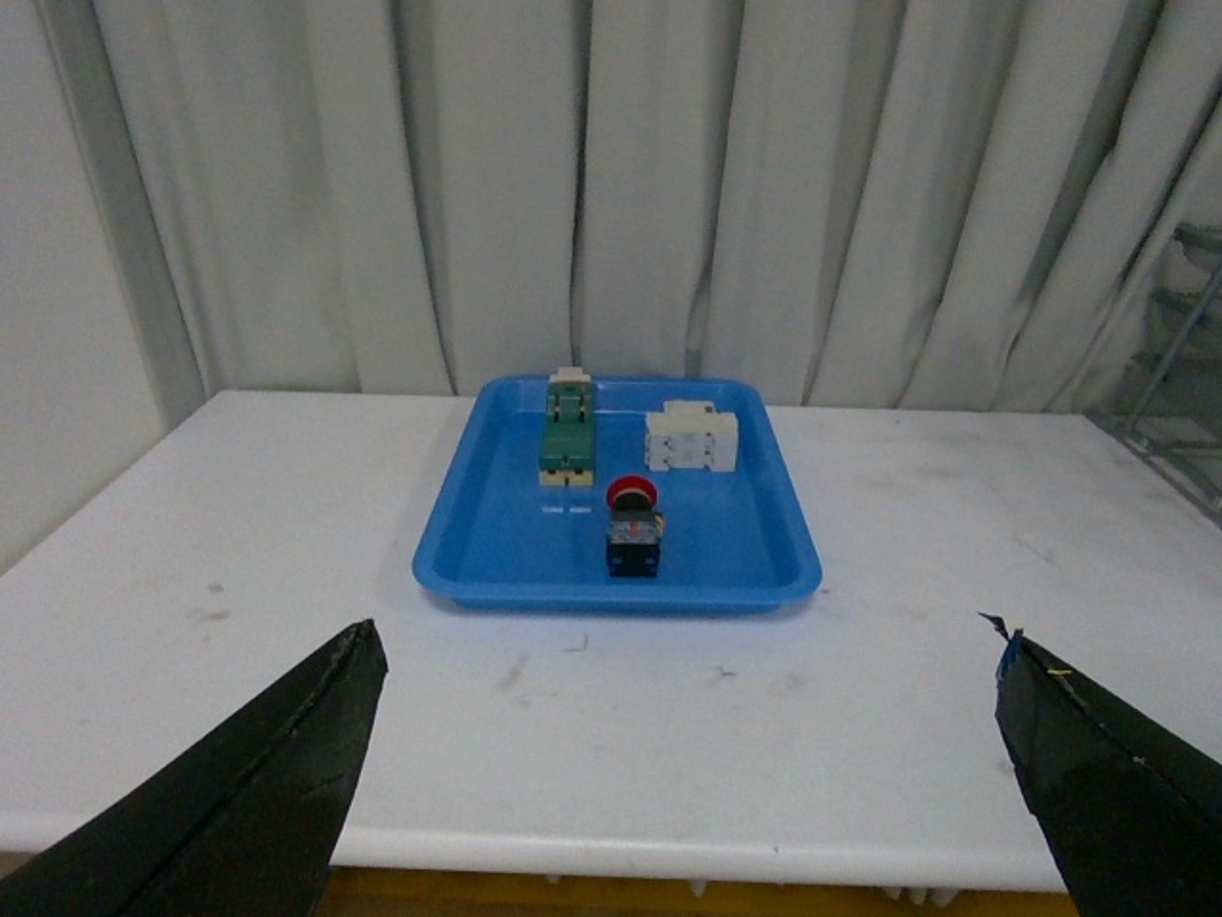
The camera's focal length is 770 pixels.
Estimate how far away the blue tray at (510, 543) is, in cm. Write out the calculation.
Physical size ≈ 25.8 cm
Opposite edges: (441, 490), (794, 498)
Size in the image = √((794 - 441)² + (498 - 490)²) = 353 px
Depth = focal length · physical size / size in the image = 770 · 25.8 / 353 = 56.3 cm
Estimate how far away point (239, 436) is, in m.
0.687
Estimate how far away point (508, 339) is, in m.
0.713
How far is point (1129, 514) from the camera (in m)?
0.610
